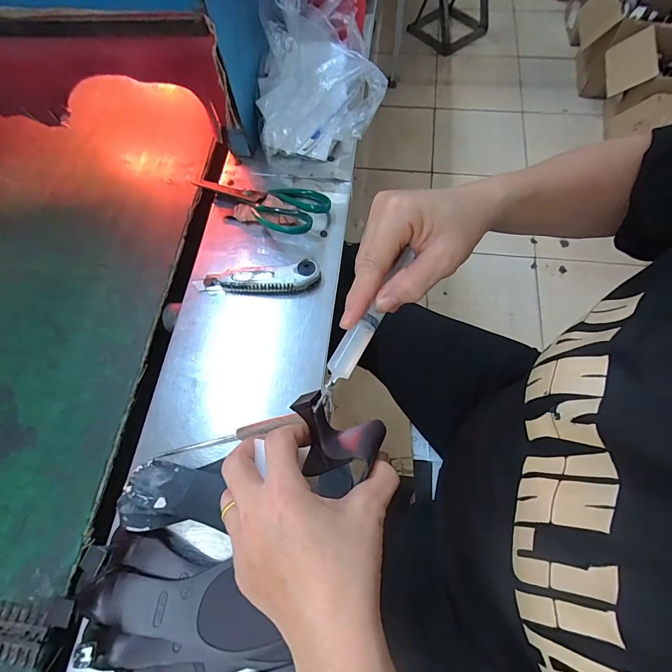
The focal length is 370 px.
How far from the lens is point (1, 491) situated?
42.1 centimetres

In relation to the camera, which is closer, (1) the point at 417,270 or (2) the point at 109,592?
(1) the point at 417,270

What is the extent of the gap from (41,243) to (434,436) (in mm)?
663

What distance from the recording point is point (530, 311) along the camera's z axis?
1340mm

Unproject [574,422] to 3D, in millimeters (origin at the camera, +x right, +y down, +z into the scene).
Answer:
(144, 53, 226)

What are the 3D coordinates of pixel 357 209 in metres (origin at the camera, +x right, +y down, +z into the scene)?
(0.096, -0.553, 1.634)

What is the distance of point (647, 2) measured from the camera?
160.6 cm

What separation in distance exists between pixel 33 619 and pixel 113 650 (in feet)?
0.357

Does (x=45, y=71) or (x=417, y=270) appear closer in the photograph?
(x=417, y=270)

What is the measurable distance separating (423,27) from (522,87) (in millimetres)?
763

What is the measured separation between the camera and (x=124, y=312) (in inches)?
19.88

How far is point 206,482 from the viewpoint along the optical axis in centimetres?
38.2

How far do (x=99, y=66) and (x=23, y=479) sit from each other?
20.12 inches

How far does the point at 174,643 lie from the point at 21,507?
0.771 ft

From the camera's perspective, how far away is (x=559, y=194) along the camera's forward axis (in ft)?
0.993

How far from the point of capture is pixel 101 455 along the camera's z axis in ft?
1.441

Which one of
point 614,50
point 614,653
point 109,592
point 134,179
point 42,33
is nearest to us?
point 614,653

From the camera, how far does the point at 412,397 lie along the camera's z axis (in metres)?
0.584

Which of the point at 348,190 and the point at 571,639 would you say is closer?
the point at 571,639

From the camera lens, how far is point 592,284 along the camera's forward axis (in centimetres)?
119.6

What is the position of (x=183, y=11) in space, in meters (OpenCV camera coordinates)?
(-0.170, -0.363, 0.417)

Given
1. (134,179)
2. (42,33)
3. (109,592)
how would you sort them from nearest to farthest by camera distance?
(109,592), (42,33), (134,179)

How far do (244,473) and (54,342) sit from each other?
411mm
